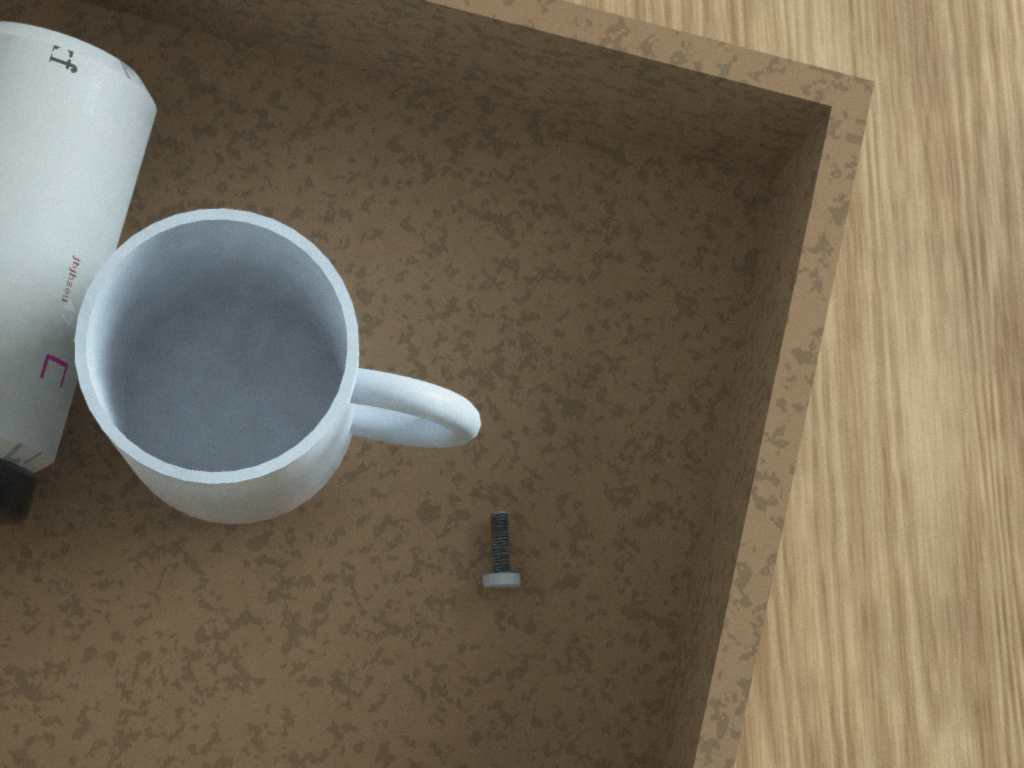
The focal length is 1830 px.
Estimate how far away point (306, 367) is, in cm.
57.1
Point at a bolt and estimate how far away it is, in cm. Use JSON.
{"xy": [500, 555], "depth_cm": 56.2}
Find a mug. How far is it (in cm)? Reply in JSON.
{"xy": [240, 368], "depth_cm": 56.9}
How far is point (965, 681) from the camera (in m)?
0.58
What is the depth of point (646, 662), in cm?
56.7
